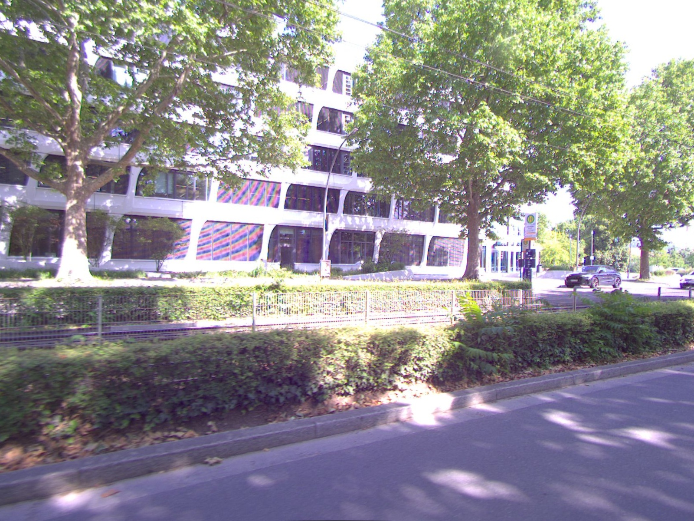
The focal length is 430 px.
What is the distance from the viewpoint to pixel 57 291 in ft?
29.6

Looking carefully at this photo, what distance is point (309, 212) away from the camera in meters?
37.9

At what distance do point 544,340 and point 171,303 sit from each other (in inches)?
319

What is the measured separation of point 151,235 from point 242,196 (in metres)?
9.70

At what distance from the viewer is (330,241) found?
3940cm

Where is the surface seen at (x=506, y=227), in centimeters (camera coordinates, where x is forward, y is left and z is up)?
(7923, -2945, 583)

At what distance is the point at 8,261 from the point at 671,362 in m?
27.2

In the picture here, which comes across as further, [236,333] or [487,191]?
[487,191]

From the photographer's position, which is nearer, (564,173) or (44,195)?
(564,173)

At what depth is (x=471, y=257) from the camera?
1271 inches

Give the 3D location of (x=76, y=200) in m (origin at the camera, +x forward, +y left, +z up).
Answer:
(19.50, 12.47, 2.63)

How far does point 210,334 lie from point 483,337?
5.34 meters

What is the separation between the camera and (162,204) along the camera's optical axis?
31633mm

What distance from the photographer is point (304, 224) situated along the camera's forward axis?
37945 millimetres

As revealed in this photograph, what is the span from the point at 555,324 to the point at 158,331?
22.6 ft

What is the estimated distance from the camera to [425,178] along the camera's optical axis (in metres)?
32.3

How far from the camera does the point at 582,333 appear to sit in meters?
6.91

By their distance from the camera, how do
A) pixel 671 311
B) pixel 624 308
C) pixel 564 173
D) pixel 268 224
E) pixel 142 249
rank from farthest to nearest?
pixel 268 224 > pixel 142 249 > pixel 564 173 > pixel 671 311 > pixel 624 308

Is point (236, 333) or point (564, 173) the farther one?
point (564, 173)

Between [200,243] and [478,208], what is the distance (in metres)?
22.2

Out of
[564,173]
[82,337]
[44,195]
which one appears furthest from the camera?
[44,195]

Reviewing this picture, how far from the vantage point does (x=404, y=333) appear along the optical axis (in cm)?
501

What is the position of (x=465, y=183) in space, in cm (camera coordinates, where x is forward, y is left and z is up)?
(3318, -911, 568)
